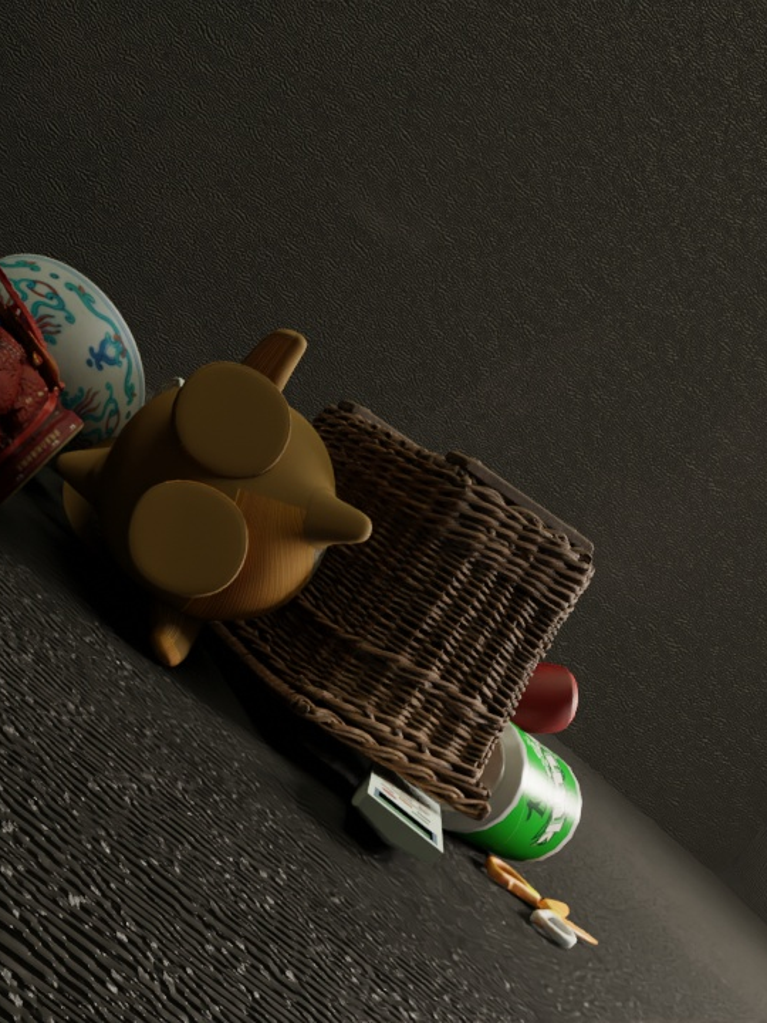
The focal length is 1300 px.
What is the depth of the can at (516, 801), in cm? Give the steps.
Opposite edges: (558, 754), (482, 849)
True size across the view ≈ 8.7 cm
Size in the image = √((558 - 482)² + (849 - 754)²) = 122 px
Depth = focal length × true size / size in the image = 1300 × 8.7 / 122 = 92.7 cm
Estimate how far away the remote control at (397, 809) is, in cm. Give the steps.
Opposite edges: (352, 796), (444, 848)
True size across the view ≈ 6.1 cm
Size in the image = √((444 - 352)² + (848 - 796)²) = 106 px
Depth = focal length × true size / size in the image = 1300 × 6.1 / 106 = 74.8 cm
